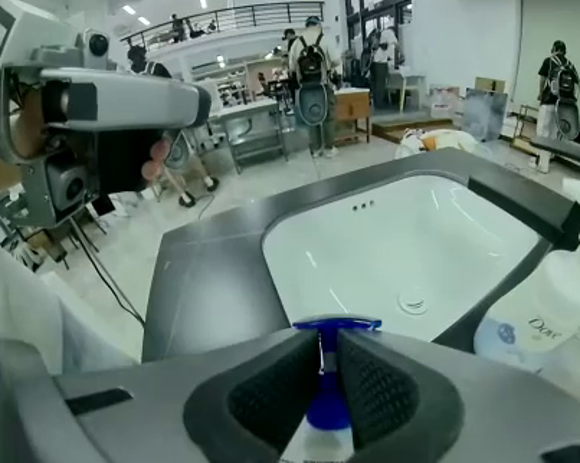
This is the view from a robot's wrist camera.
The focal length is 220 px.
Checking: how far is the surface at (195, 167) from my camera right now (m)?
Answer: 2.542 m
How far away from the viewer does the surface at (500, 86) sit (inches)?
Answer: 84.0 in
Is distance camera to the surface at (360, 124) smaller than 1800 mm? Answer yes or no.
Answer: no
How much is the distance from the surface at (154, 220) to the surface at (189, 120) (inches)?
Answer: 100.3 in
